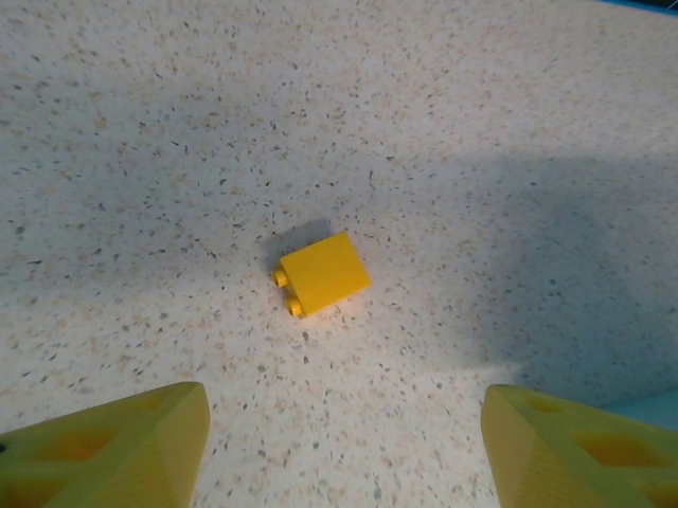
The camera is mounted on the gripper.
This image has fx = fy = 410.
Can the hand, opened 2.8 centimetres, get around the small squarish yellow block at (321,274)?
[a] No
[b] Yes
a
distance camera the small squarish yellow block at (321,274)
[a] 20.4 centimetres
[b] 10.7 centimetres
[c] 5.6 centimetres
a
